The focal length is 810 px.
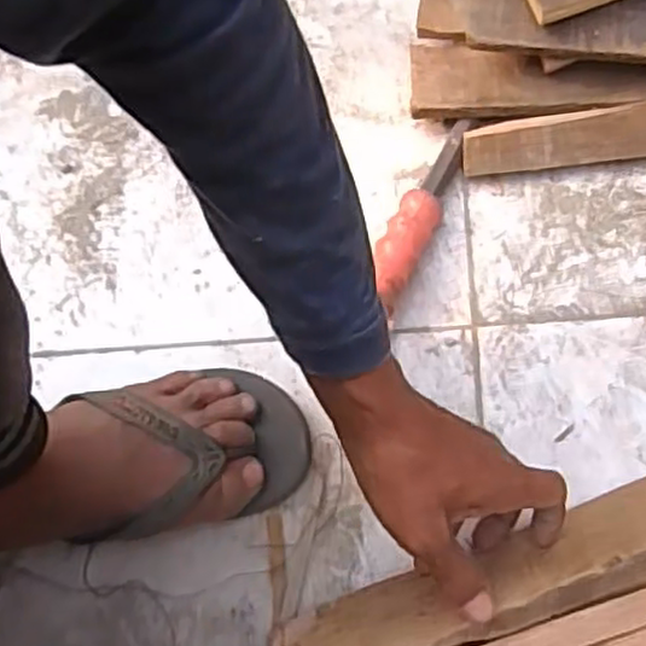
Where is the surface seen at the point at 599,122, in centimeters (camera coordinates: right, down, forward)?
(19.8, -14.4, 54.7)

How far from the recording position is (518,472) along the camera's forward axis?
0.418 metres

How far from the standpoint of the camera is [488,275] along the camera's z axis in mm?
563

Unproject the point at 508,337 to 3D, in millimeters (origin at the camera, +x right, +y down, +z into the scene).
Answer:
(129, 10, 542)

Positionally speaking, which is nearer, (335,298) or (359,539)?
(335,298)

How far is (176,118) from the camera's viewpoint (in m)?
0.314

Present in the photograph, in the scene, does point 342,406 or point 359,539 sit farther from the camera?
point 359,539

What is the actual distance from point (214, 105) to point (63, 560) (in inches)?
14.11

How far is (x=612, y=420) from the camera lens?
0.509m

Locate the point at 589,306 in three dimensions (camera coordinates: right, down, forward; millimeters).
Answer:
(186, -12, 538)

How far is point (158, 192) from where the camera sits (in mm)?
643

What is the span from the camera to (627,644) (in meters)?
0.420

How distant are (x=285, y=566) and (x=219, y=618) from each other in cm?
5.0

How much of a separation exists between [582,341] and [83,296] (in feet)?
1.181

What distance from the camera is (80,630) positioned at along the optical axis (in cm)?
53.8

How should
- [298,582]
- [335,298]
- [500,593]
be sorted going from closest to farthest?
[335,298] < [500,593] < [298,582]

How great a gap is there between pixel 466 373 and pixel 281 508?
0.485ft

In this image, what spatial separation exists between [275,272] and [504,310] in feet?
0.815

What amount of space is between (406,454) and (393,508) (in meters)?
0.026

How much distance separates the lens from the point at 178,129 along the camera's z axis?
316mm

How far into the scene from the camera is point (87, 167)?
667mm

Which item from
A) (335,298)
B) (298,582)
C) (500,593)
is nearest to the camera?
(335,298)

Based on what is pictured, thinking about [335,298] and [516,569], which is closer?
[335,298]
